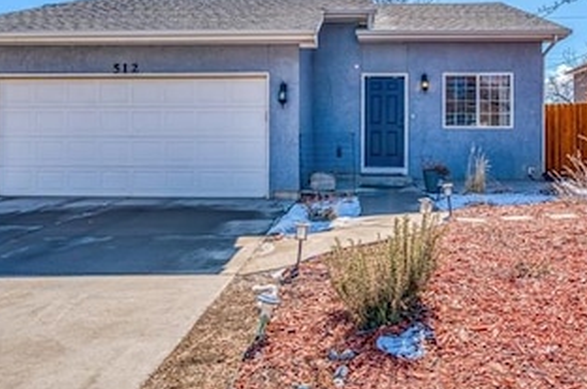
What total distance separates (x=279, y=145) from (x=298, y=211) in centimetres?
179

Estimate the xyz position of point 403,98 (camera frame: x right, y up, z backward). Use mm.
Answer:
(2380, 2078, -11285)

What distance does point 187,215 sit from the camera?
8085 millimetres

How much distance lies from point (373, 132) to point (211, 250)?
6396 mm

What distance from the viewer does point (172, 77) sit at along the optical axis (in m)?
9.58

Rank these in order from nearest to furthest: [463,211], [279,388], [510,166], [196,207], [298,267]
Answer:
1. [279,388]
2. [298,267]
3. [463,211]
4. [196,207]
5. [510,166]

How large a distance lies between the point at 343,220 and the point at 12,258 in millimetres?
3773

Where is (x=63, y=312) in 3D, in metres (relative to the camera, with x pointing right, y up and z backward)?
(-1.67, -0.85, -4.26)

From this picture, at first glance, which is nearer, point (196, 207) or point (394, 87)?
point (196, 207)

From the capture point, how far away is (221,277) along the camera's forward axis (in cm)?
498

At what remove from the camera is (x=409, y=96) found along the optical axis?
11.2 metres

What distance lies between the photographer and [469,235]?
17.7ft

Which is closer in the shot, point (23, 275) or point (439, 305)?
point (439, 305)

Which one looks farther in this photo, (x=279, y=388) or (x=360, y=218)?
(x=360, y=218)

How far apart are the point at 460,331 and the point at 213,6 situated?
9.53 m

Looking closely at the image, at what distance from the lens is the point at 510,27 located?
10.4 meters

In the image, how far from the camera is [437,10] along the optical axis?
1256 cm

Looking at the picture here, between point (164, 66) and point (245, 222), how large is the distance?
3.74 metres

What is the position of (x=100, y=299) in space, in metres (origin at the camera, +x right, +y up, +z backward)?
(-1.50, -0.81, -4.54)

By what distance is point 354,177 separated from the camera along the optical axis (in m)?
10.9

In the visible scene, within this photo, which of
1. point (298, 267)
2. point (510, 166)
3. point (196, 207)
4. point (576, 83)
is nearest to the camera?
point (298, 267)

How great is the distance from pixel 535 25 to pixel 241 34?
19.6 ft

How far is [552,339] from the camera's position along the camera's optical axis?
9.43ft
